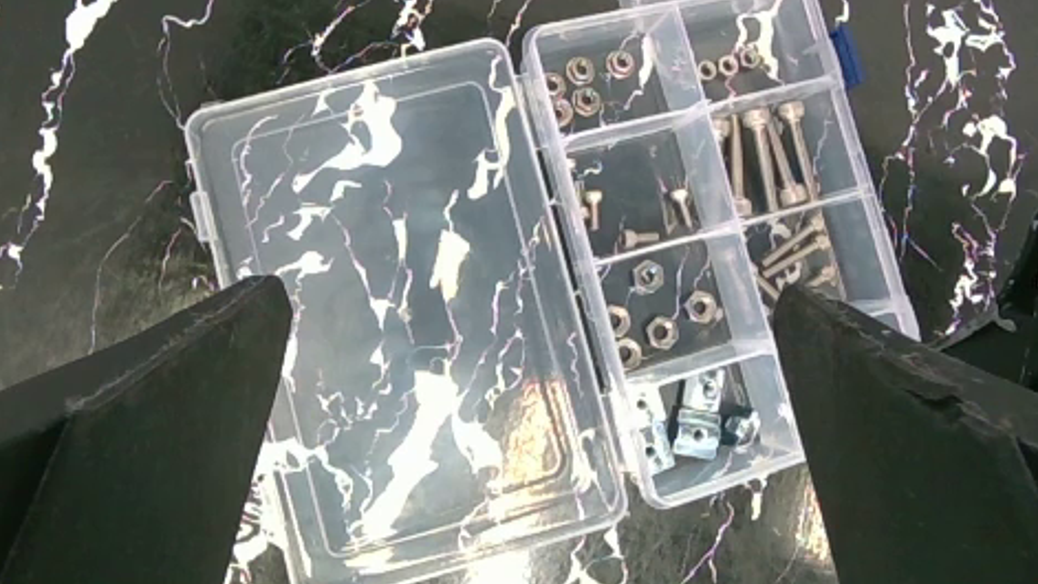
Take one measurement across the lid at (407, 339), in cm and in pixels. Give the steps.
Actual size ≈ 21.0 cm
Opposite edges: (337, 75), (466, 561)
Size in the image = sqrt((466 - 337)^2 + (561 - 75)^2) = 503 px
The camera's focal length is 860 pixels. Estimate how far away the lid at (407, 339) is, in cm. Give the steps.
Depth = focal length * actual size / size in the image = 860 * 21.0 / 503 = 35.9 cm
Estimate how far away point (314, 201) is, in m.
0.360
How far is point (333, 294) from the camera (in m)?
0.357
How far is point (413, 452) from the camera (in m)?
0.355
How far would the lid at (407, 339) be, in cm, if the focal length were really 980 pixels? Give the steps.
Depth = focal length * actual size / size in the image = 980 * 21.0 / 503 = 40.9 cm
